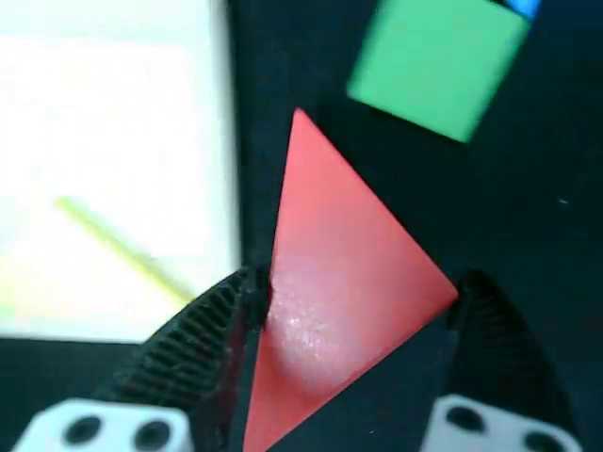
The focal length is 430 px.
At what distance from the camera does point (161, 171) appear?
~14.7 centimeters.
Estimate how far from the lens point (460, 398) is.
~7.8 centimeters.
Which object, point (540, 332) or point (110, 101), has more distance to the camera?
Point (540, 332).
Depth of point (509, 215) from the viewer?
~15.2 centimeters.
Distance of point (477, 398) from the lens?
~7.8 centimeters.
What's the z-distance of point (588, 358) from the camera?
~17.7 centimeters.
